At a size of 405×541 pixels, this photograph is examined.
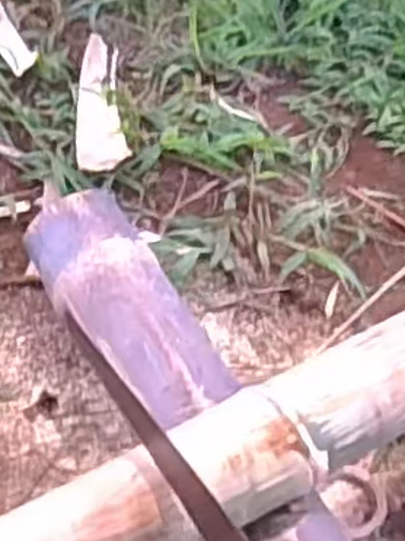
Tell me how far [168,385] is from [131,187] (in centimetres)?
40.9

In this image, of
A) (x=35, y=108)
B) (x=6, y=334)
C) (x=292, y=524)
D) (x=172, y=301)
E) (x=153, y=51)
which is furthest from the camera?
(x=153, y=51)

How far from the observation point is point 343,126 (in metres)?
1.20

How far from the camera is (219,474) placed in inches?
23.84

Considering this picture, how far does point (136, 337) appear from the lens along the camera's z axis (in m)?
0.73

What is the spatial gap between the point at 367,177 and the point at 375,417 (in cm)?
55.0

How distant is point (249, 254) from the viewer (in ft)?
3.29

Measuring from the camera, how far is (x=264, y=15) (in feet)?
4.14

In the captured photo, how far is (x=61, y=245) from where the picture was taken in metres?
0.78

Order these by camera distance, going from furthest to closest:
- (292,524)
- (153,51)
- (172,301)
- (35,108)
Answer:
(153,51)
(35,108)
(172,301)
(292,524)

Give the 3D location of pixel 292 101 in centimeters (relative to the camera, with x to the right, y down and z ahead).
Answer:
(12.1, -23.0, 122.2)

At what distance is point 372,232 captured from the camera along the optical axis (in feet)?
3.52

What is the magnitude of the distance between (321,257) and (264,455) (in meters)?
0.40

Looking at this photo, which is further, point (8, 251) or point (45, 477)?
point (8, 251)

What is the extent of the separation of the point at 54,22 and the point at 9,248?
40.3 centimetres

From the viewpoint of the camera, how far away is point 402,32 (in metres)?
1.29

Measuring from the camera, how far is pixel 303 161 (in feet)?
3.72

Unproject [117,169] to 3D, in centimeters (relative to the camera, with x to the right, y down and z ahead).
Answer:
(-10.1, -12.0, 105.3)

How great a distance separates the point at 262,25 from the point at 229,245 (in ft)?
1.32

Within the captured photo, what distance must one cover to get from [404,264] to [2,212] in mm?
463

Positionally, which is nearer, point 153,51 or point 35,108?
point 35,108

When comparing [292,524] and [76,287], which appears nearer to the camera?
[292,524]

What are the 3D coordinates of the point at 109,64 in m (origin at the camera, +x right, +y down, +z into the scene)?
(-0.124, -0.276, 1.184)
